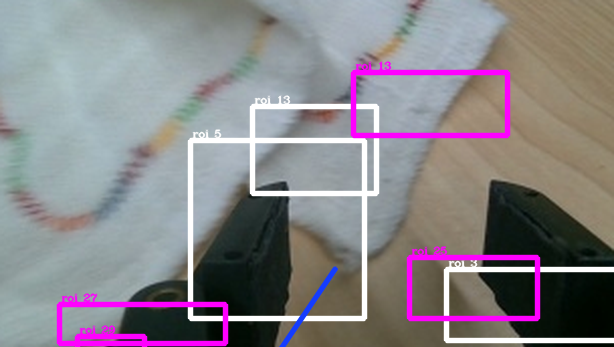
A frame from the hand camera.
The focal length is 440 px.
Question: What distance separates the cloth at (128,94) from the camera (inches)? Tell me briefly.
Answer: Maybe 5 inches.

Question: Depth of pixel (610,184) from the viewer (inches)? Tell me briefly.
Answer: Approximately 5 inches.

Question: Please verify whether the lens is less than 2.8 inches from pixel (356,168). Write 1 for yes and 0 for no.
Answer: 0

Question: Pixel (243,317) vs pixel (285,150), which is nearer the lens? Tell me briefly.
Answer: Pixel (243,317), it seems.

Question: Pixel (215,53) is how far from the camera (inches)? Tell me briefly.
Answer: 5 inches from the camera.

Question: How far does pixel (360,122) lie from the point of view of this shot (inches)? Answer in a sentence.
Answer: It's 5 inches away.

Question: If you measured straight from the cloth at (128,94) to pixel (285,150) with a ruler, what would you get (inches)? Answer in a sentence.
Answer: That's roughly 2 inches.

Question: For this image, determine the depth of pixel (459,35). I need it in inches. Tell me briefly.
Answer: 6 inches from the camera.

